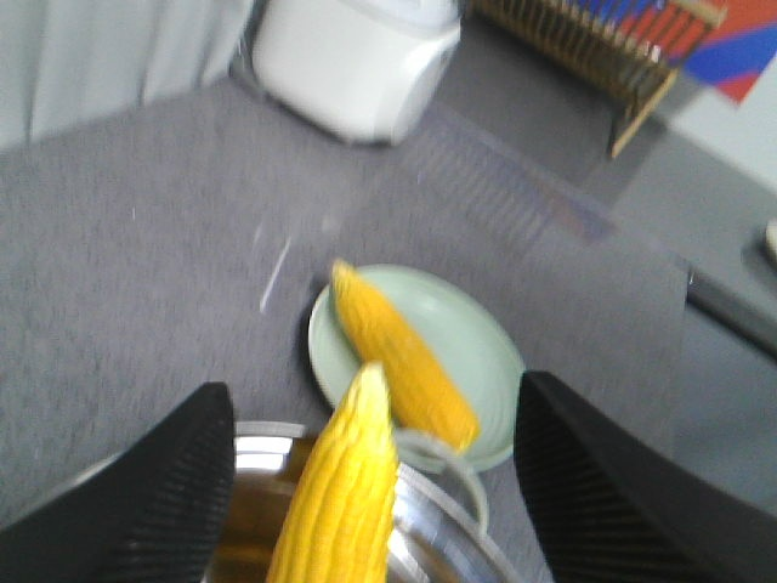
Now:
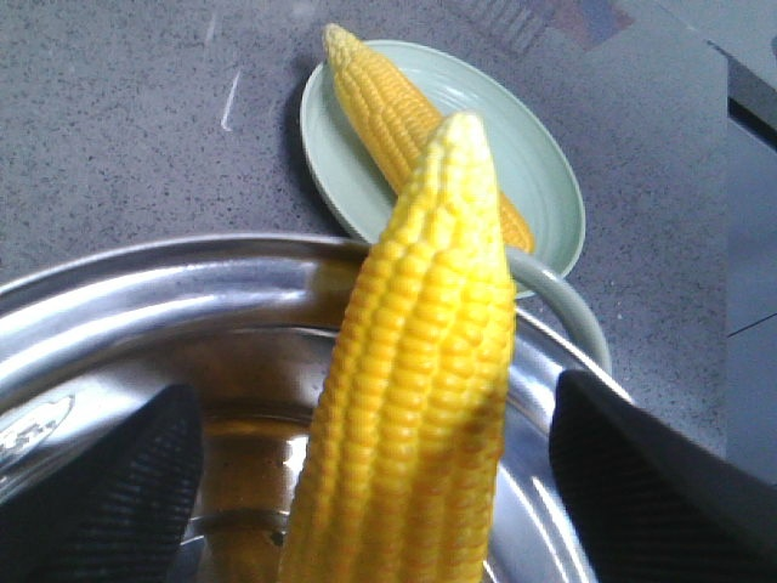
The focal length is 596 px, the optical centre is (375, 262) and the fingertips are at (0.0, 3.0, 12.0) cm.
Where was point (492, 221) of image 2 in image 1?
[380, 429]
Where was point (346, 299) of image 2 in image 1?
[302, 471]
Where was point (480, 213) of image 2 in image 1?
[373, 425]
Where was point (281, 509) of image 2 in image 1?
out of view
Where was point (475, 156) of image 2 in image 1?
[372, 392]
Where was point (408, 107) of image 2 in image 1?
[386, 324]
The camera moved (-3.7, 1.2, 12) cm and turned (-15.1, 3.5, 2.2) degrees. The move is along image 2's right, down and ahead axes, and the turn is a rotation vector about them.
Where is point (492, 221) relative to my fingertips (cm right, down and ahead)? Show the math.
Same point in image 1: (380, 429)
Lens distortion: small
Corrected for the turn = (380, 429) rotated by (15.1, -3.5, -2.2) degrees = (347, 268)
Parallax in x = 347 - 492 = -145 px
Pixels from centre = 347 - 375 = -28 px
Depth = (focal length · move right - pixels from centre · move ahead) / parallax = (596 · (-3.7) - (-28) · 12) / (-145) = (-2205.2 - (-336)) / (-145) = -1869.2 / (-145) = 12.9 cm
Right of the camera = (x - centre x) · depth / focal length = (492 - 375) · 12.9 / 596 = 2.5 cm
Down from the camera = (y - centre y) · depth / focal length = (221 - 262) · 12.9 / 596 = -0.9 cm
From the fingertips = (right, down, depth) - fingertips = (2.5, -0.9, 12.9) - (0.0, 3.0, 12.0) = (2.5, -3.9, 0.9) cm
Between the fingers? no
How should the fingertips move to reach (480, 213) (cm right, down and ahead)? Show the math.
Same point in image 1: (373, 425)
Lens distortion: small
Corrected for the turn = (373, 425) rotated by (15.1, -3.5, -2.2) degrees = (340, 265)
Parallax in x = 340 - 480 = -140 px
Pixels from centre = 340 - 375 = -35 px
Depth = (focal length · move right - pixels from centre · move ahead) / parallax = (596 · (-3.7) - (-35) · 12) / (-140) = (-2205.2 - (-420)) / (-140) = -1785.2 / (-140) = 12.8 cm
Right of the camera = (x - centre x) · depth / focal length = (480 - 375) · 12.8 / 596 = 2.3 cm
Down from the camera = (y - centre y) · depth / focal length = (213 - 262) · 12.8 / 596 = -1.1 cm
From the fingertips = (right, down, depth) - fingertips = (2.3, -1.1, 12.8) - (0.0, 3.0, 12.0) = (2.3, -4.1, 0.8) cm
Between the fingers? no
